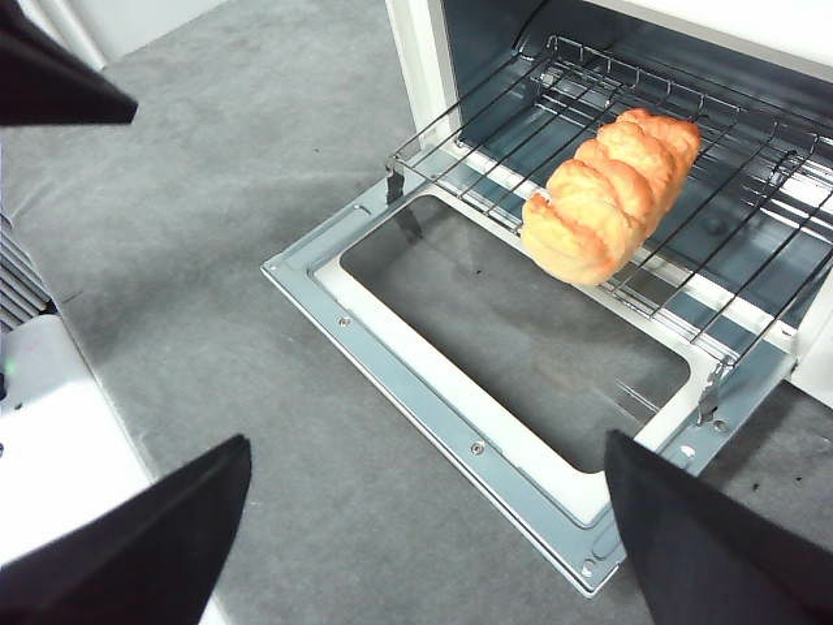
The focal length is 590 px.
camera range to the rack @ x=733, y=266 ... 14.4 inches
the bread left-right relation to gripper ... right
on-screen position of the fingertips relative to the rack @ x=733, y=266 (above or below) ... below
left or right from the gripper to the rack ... right
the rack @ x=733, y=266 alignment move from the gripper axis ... 7.5 inches right; 1.4 inches down
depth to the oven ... 14.8 inches
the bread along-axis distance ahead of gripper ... 7.0 inches
